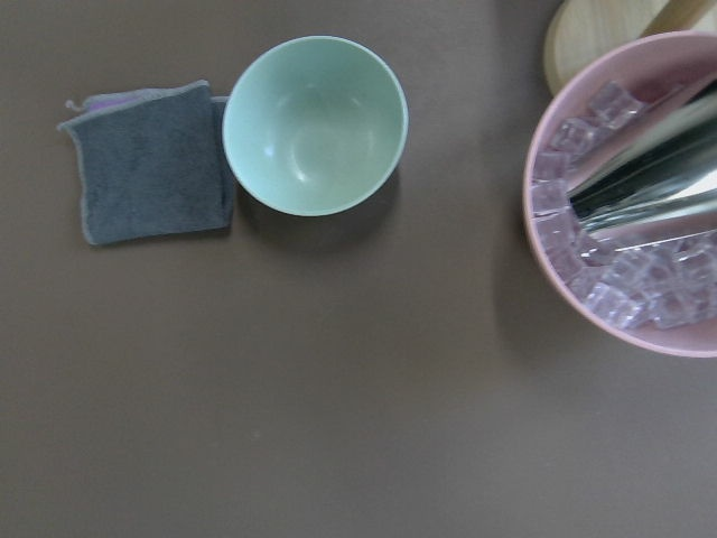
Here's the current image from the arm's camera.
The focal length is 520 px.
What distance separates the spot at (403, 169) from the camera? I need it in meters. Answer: Roughly 0.421 m.
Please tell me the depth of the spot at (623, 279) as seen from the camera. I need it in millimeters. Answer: It's 340 mm away.
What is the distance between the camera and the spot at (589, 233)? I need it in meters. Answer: It's 0.343 m away.
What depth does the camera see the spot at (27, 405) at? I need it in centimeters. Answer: I'd say 43.0 cm.
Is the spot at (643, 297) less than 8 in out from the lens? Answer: no
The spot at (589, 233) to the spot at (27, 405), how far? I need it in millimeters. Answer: Close to 459 mm.
